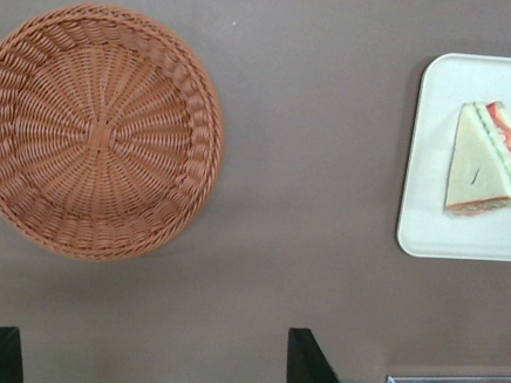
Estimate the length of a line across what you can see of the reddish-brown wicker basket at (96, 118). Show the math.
True size ≈ 29.1 cm
Opposite edges: (95, 5), (95, 259)
Apparent size = 259 − 5 = 254 px
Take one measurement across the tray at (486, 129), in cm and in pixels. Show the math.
True size ≈ 27.0 cm
Opposite edges: (479, 259), (490, 56)
Apparent size = √((490 − 479)² + (259 − 56)²) = 203 px
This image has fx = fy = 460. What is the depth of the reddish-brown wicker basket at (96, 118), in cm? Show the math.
Distance = focal length × true size ÷ apparent size = 460 × 29.1 ÷ 254 = 52.7 cm
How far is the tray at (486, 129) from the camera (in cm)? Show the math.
Distance = focal length × true size ÷ apparent size = 460 × 27.0 ÷ 203 = 61.2 cm
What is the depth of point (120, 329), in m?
0.630
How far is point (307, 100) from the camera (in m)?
0.574
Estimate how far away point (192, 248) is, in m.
0.609
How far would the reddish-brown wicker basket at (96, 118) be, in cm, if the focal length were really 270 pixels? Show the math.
Distance = focal length × true size ÷ apparent size = 270 × 29.1 ÷ 254 = 30.9 cm
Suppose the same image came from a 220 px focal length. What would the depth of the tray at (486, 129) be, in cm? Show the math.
Distance = focal length × true size ÷ apparent size = 220 × 27.0 ÷ 203 = 29.3 cm
